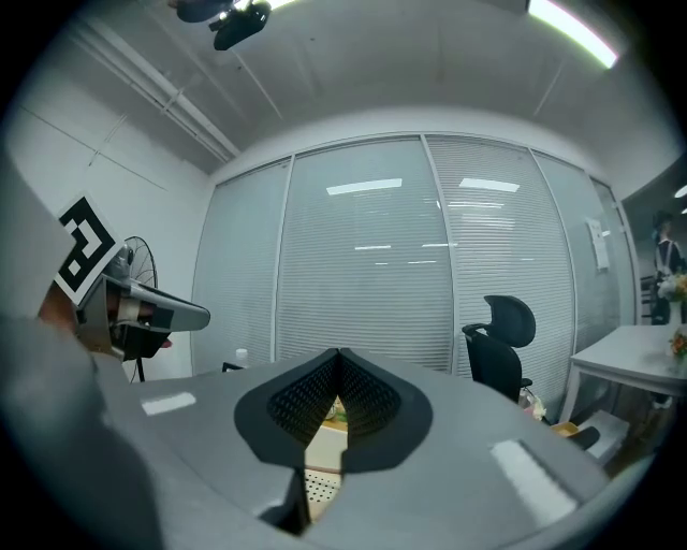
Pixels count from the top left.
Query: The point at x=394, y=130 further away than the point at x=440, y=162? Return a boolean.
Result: true
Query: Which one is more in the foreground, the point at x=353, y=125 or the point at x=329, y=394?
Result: the point at x=329, y=394
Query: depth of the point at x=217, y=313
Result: 113.5 centimeters
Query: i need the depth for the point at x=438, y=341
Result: 73.5 centimeters
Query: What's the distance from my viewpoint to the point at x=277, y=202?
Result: 116.5 centimeters
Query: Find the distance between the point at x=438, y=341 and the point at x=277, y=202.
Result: 141.6 centimeters
